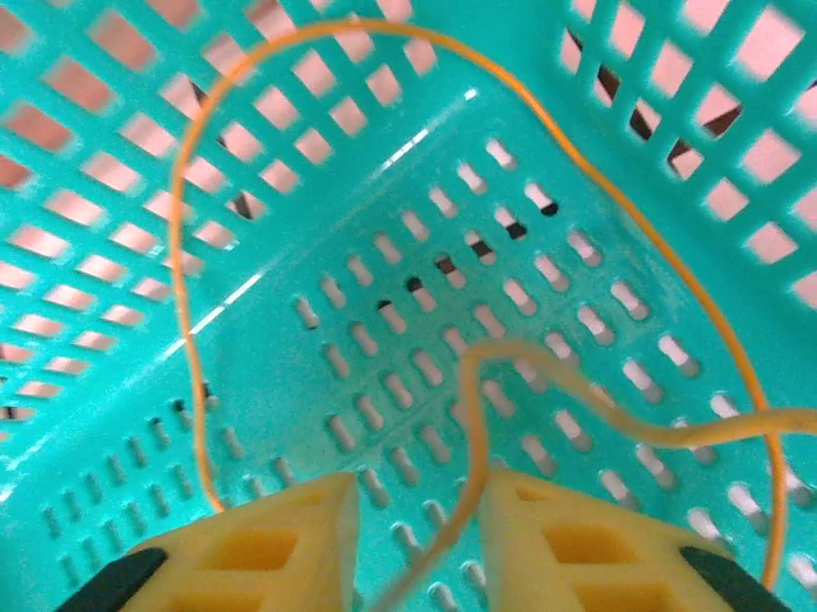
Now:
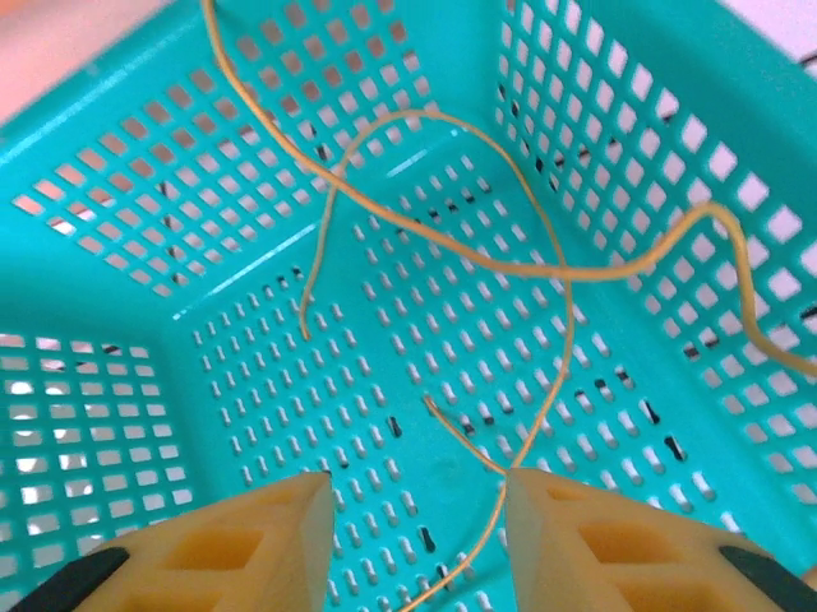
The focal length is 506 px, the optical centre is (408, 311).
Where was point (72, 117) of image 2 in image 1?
out of view
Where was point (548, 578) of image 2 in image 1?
on the gripper
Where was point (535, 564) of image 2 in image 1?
on the gripper
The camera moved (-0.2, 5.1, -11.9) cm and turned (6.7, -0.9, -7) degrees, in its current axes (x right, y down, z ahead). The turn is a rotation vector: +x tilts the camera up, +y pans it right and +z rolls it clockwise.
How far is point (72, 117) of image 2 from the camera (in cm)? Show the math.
Match in image 1: out of view, so can't triangulate
Depth by eye: about 17.7 cm
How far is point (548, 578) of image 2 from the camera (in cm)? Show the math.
Match in image 1: it moves with the camera, so can't triangulate
Depth by eye: about 6.8 cm
